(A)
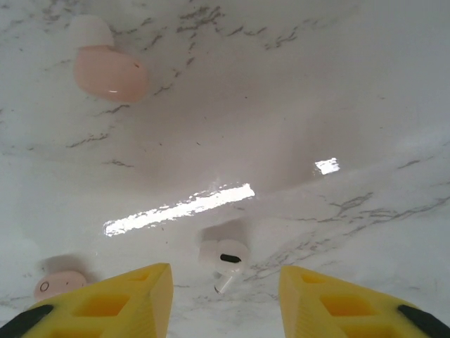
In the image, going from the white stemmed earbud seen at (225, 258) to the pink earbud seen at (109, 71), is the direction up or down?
up
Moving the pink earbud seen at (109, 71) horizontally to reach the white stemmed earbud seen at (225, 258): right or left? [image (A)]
right
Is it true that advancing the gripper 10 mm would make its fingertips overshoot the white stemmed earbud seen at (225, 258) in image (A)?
Nope.
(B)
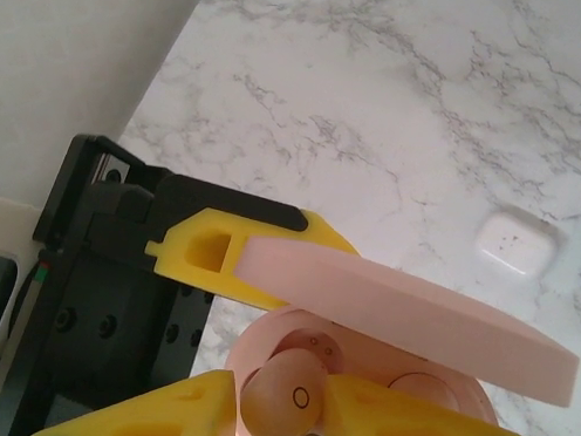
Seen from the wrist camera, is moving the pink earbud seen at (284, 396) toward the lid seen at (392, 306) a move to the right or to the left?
right
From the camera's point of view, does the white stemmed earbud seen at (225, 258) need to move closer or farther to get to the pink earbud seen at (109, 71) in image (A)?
closer
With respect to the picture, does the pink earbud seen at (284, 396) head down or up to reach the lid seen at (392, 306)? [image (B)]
up
